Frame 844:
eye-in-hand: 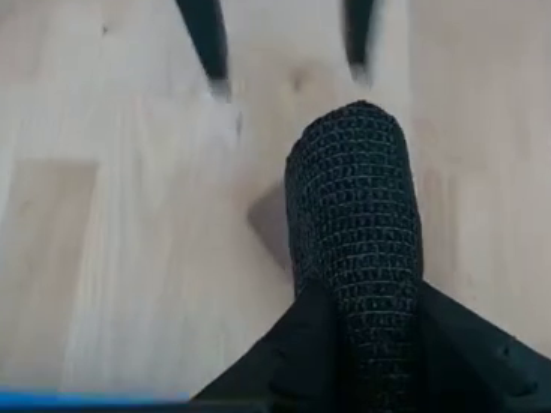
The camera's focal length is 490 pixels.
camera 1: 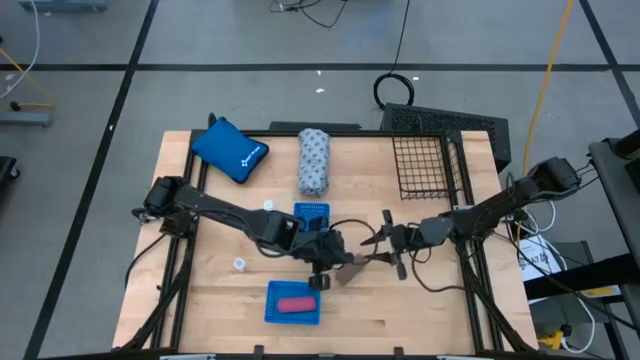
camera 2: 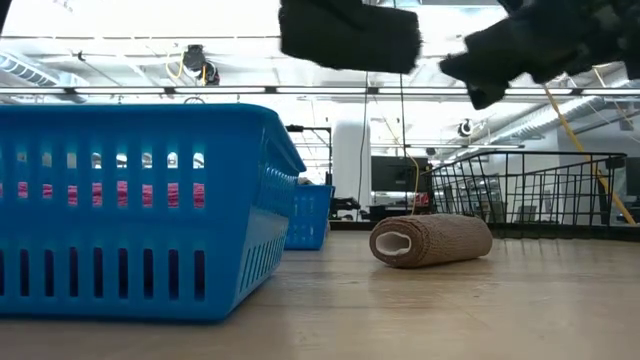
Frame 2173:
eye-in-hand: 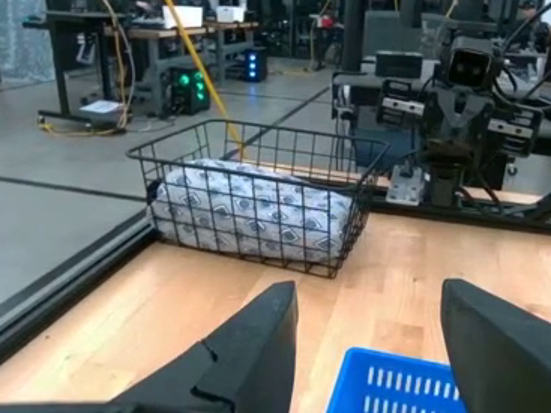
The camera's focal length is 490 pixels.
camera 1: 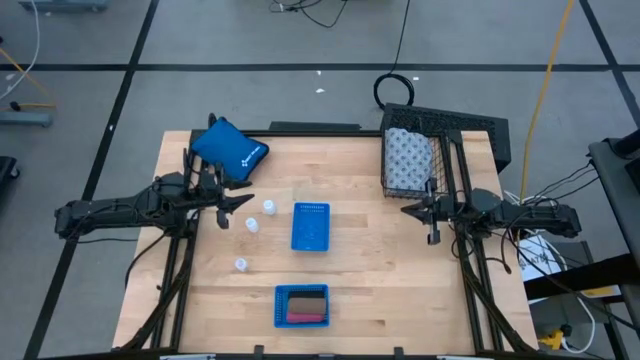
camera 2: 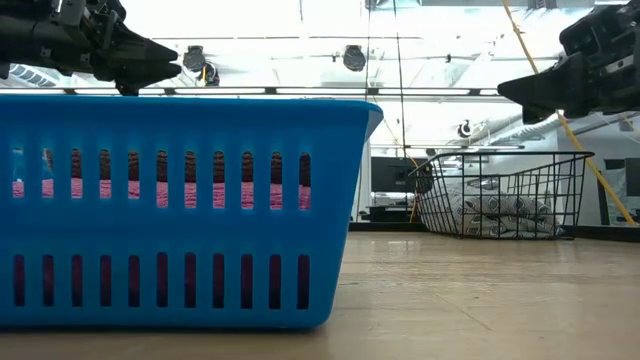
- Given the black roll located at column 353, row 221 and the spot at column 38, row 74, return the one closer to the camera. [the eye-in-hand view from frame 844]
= black roll located at column 353, row 221
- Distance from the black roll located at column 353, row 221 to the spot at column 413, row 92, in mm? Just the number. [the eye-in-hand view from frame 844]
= 231
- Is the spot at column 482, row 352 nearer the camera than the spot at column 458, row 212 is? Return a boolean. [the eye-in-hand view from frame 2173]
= true
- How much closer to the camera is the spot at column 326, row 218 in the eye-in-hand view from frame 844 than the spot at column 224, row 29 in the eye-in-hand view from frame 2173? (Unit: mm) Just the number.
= 4892
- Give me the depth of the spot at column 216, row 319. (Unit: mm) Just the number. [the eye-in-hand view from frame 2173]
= 492
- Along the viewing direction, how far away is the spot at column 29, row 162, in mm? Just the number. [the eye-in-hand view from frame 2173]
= 3421
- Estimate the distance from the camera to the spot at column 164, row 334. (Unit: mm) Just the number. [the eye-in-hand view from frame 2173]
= 469
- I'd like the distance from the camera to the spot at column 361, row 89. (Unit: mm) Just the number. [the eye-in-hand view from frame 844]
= 304
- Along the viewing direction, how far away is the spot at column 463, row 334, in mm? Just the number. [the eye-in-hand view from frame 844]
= 73
